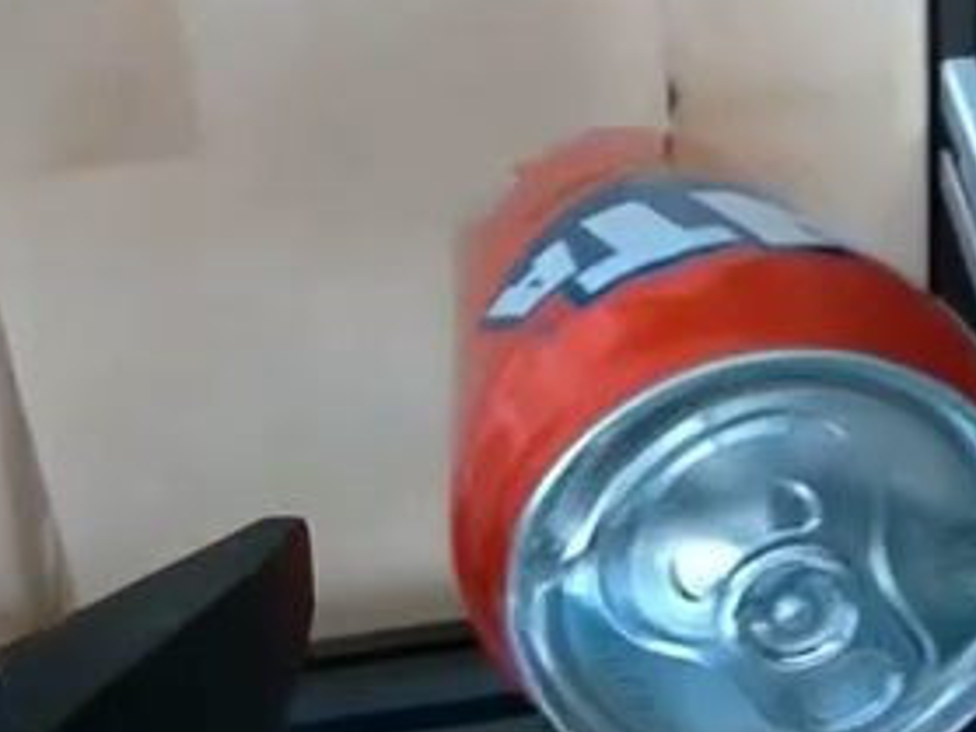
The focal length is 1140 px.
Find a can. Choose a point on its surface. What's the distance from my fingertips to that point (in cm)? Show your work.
Where the fingertips would meet: pixel (711, 572), depth ~ 11.0 cm
Can: pixel (757, 534), depth ~ 11.5 cm
Ahead = object depth - fingertip depth = 11.5 - 11.0 = 0.5 cm
Right of the fingertips ~ 0.5 cm
Down from the fingertips ~ -0.3 cm
Straight-line distance = sqrt(ahead**2 + right**2 + down**2) = sqrt(0.5**2 + 0.5**2 + (-0.3)**2) = 0.8 cm
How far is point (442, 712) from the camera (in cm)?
24.3
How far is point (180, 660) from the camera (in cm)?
8.0
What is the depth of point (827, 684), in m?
0.119
